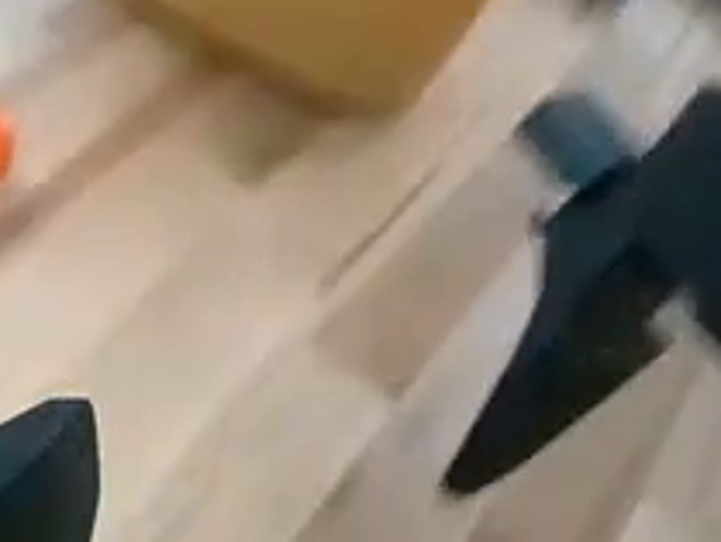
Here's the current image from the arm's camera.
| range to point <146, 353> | 37 centimetres. |
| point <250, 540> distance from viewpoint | 34 centimetres. |
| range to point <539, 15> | 56 centimetres. |
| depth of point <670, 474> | 40 centimetres. |
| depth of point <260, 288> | 40 centimetres. |
